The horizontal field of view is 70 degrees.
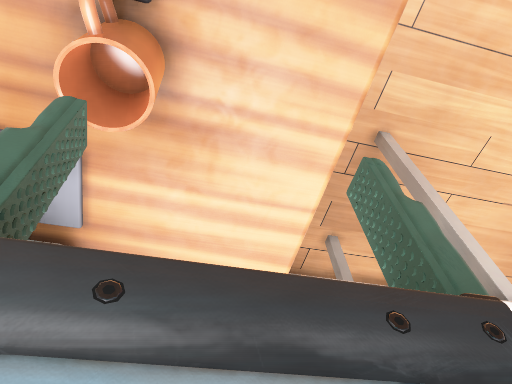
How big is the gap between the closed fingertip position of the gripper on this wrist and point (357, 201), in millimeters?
57

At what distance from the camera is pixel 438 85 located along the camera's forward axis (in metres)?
1.189

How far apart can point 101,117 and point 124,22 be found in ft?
0.281

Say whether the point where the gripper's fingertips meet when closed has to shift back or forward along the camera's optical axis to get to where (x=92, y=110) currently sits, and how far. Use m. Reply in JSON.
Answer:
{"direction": "forward", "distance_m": 0.166}

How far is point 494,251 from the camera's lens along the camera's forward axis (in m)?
1.671

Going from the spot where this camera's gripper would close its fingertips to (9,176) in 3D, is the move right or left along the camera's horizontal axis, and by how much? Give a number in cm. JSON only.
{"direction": "left", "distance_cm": 5.1}

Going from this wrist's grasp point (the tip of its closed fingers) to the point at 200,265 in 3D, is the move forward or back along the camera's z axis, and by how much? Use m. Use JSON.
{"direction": "back", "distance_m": 0.085}

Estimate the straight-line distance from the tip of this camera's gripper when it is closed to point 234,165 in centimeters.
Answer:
28.0

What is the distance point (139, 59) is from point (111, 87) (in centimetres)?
10.1

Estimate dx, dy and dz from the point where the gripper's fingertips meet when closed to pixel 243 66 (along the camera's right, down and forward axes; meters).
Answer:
(-0.002, -0.108, 0.214)

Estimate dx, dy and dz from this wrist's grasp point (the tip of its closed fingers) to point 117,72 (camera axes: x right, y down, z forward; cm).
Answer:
(-12.3, -9.8, 20.3)

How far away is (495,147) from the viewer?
134.4cm

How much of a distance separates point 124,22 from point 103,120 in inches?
3.47

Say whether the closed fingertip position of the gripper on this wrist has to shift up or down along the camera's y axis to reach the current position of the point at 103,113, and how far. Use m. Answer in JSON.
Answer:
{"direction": "up", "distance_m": 0.052}

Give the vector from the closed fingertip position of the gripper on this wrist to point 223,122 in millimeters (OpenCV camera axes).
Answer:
(-25, -59, 247)

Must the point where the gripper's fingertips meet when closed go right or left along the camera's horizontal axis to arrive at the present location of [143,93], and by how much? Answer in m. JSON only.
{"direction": "left", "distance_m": 0.100}

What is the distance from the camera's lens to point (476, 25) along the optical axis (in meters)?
1.089

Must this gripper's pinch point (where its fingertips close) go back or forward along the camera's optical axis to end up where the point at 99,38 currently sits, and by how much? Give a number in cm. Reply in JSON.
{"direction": "forward", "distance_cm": 11.6}

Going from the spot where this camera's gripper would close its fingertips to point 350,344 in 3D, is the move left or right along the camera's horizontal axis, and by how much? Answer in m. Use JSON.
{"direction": "right", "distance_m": 0.026}

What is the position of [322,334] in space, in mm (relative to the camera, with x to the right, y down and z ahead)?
(11, 23, 60)
